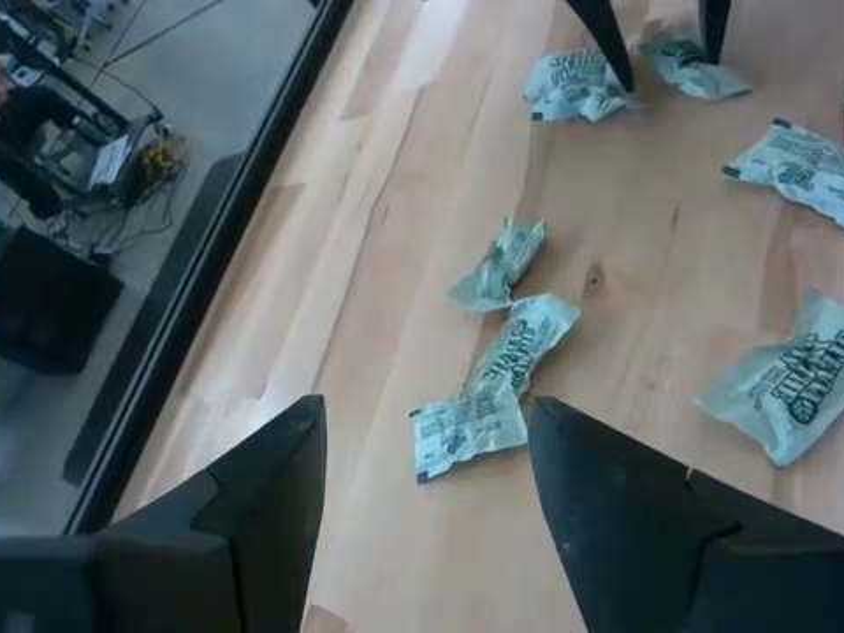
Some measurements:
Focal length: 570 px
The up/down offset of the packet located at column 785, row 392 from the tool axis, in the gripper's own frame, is 0.025 m down.
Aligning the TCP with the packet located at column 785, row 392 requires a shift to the right.
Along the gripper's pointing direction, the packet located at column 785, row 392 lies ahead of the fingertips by 0.061 m.
